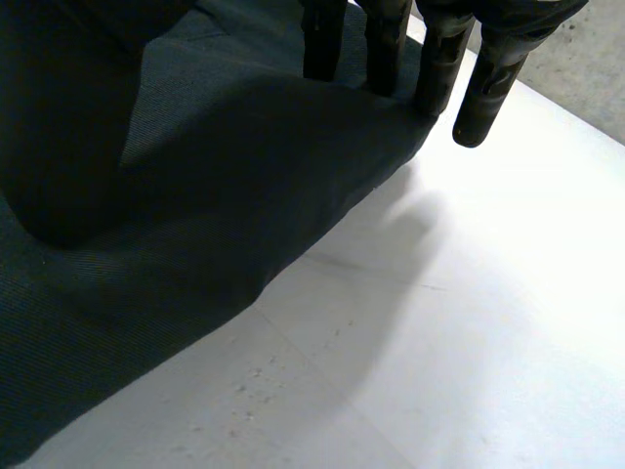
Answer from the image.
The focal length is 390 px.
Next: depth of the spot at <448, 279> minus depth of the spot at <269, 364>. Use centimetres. Depth difference is 5.7 cm.
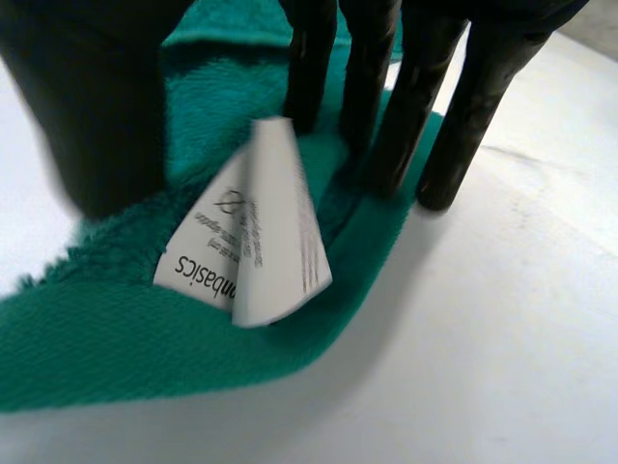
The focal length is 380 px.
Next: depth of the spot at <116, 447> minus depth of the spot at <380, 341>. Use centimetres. Depth difference is -3.4 cm.
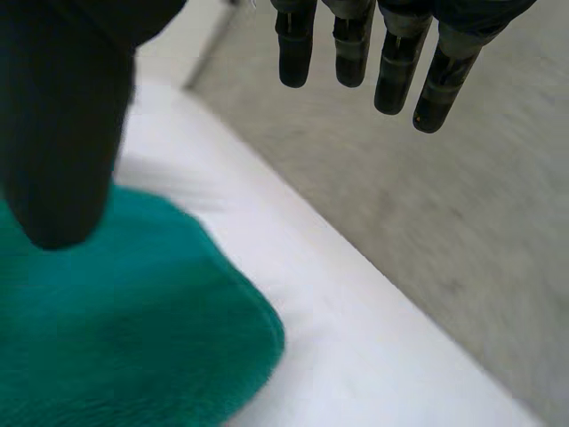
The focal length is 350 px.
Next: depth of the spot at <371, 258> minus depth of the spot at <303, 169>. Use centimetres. Depth difference is -10.0 cm.
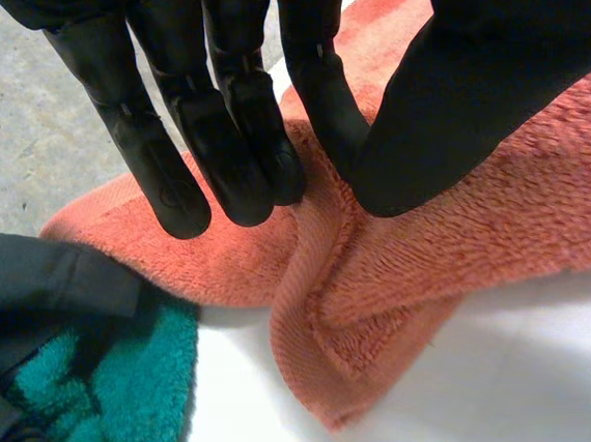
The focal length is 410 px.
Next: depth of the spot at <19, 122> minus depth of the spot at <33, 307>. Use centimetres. Depth difference is 31.5 cm.
